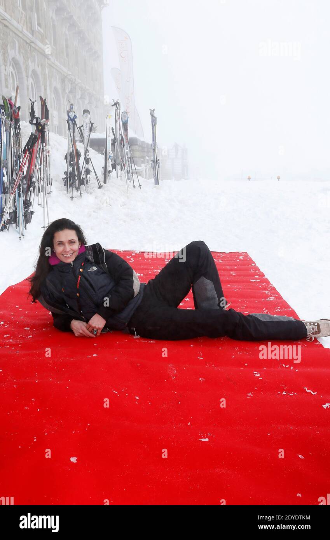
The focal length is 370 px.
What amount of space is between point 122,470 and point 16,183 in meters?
4.38

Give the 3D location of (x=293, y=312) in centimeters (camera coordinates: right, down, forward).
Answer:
(90, 30, 256)

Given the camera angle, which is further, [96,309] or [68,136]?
[68,136]

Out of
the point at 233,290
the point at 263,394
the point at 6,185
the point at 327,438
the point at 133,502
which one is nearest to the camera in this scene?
the point at 133,502

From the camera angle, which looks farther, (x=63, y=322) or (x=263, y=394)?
(x=63, y=322)

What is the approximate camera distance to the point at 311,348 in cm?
195

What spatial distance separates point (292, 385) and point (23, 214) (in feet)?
14.9

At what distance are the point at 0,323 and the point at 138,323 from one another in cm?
98

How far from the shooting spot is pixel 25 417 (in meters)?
1.34

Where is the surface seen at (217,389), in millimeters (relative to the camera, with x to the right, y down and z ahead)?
(221, 505, 1545)

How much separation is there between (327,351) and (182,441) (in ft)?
3.45

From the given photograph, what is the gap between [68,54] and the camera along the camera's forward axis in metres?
19.0

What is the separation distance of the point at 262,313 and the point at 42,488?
1478 millimetres

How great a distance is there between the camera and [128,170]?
9.09 metres

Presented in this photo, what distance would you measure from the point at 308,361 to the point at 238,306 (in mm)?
920

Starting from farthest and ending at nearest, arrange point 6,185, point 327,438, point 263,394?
point 6,185, point 263,394, point 327,438

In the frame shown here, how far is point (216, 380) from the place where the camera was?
1.62m

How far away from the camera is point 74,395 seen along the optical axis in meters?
1.47

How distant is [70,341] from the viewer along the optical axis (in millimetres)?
2025

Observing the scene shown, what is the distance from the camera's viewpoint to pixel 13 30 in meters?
12.1

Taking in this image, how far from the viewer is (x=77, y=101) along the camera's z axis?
1995 cm

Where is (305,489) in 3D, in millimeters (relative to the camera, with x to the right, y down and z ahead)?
(402, 628, 1047)
